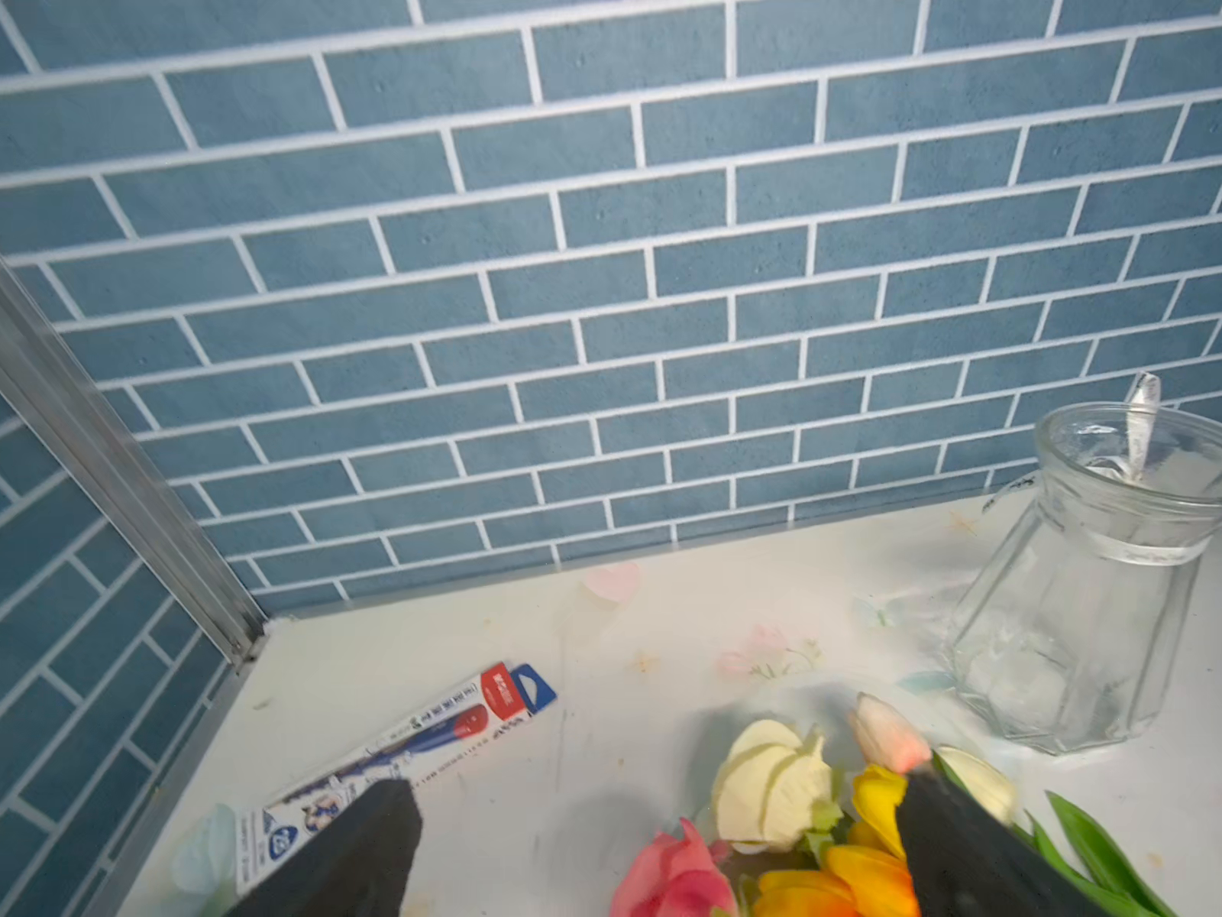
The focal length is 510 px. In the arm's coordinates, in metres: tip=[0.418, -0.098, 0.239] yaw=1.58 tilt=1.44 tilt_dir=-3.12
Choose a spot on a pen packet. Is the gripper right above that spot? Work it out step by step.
Pen packet: at (416, 753)
Spot straight below the gripper: below the picture
Error right in the picture: about -0.184 m
Error up in the picture: about 0.147 m
Picture right, in the arm's axes = (cos(yaw), sin(yaw)) = (cos(1.58), sin(1.58)) = (-0.009, 1.000)
Picture up, in the arm's axes = (-sin(yaw), cos(yaw)) = (-1.000, -0.009)
Move = error right * picture right + error up * picture up = -0.184 * (-0.009, 1.000) + 0.147 * (-1.000, -0.009) = (-0.145, -0.185) m
Target = tip + move = (0.418, -0.098) + (-0.145, -0.185) = (0.273, -0.283) m
Length of the move = sqrt((-0.145)^2 + (-0.185)^2) = 0.235 m
Lined up (within 0.02 m)? 0.235 >= 0.02, so no
